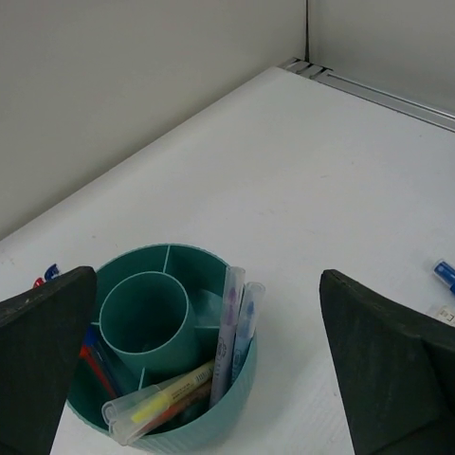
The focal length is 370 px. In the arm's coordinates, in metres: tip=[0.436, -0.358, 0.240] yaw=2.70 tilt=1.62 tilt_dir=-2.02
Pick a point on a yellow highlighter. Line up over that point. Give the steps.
Yellow highlighter: pixel (162, 403)
Where the gripper would land: (232, 391)
Error right in the picture ~ -0.041 m
Error up in the picture ~ -0.013 m
Picture right, in the arm's axes = (cos(yaw), sin(yaw)) = (cos(2.70), sin(2.70)) = (-0.904, 0.427)
Picture up, in the arm's axes = (-sin(yaw), cos(yaw)) = (-0.427, -0.904)
Move = error right * picture right + error up * picture up = -0.041 * (-0.904, 0.427) + (-0.013) * (-0.427, -0.904) = (0.043, -0.006) m
Goal = tip + move = (0.436, -0.358) + (0.043, -0.006) = (0.479, -0.364) m
Length of the move = sqrt(0.043**2 + (-0.006)**2) = 0.043 m
Lined up before moving (within 0.02 m)? 0.043 >= 0.02, so no
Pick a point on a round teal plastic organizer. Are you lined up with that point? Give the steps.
Round teal plastic organizer: pixel (168, 249)
Where the gripper would land: (232, 391)
Error right in the picture ~ -0.049 m
Error up in the picture ~ 0.109 m
Picture right, in the arm's axes = (cos(yaw), sin(yaw)) = (cos(2.70), sin(2.70)) = (-0.904, 0.427)
Picture up, in the arm's axes = (-sin(yaw), cos(yaw)) = (-0.427, -0.904)
Move = error right * picture right + error up * picture up = -0.049 * (-0.904, 0.427) + 0.109 * (-0.427, -0.904) = (-0.002, -0.119) m
Goal = tip + move = (0.436, -0.358) + (-0.002, -0.119) = (0.434, -0.477) m
Length of the move = sqrt((-0.002)**2 + (-0.119)**2) = 0.119 m
Lined up (within 0.02 m)? 0.119 >= 0.02, so no
